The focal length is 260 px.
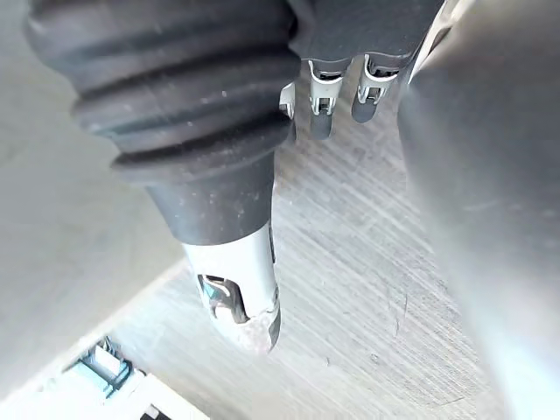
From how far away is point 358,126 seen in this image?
0.509 m

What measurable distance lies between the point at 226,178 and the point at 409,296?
25.91 inches

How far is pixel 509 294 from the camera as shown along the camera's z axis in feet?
0.317

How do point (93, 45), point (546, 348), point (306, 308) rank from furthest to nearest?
point (306, 308) → point (546, 348) → point (93, 45)

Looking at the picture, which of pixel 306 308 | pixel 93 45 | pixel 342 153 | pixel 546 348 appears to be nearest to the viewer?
pixel 93 45

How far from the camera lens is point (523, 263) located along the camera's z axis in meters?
0.093

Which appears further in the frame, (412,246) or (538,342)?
(412,246)

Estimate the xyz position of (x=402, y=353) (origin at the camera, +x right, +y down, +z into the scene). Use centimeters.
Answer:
(32.7, 33.8, 66.8)

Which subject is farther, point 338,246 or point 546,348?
point 338,246

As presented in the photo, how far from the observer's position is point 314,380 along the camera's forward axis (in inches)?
32.69

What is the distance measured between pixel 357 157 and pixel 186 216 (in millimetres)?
518

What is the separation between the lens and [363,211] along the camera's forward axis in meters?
0.566

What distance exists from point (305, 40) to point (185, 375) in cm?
132.8

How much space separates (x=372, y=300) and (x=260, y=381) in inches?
22.08

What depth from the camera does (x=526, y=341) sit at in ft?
0.294

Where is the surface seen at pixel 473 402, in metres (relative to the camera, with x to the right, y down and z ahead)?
(0.488, 0.446, 0.637)

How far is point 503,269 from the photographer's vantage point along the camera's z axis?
0.099 m

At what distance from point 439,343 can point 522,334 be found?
65.5 cm

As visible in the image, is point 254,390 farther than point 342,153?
Yes

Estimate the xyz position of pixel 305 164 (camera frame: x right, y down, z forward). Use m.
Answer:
(0.071, -0.121, 0.575)

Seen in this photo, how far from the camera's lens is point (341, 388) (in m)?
0.799

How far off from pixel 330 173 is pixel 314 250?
0.648 ft

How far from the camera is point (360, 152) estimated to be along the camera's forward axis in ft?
1.716
